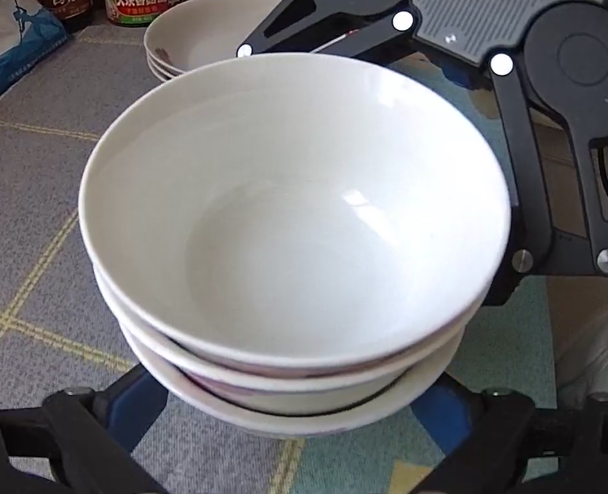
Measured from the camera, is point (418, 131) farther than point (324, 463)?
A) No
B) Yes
A
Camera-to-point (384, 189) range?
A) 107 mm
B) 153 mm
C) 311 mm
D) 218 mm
B
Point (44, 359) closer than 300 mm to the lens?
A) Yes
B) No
A
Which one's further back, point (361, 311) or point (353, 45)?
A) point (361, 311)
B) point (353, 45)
B
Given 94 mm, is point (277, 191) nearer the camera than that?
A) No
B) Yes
A
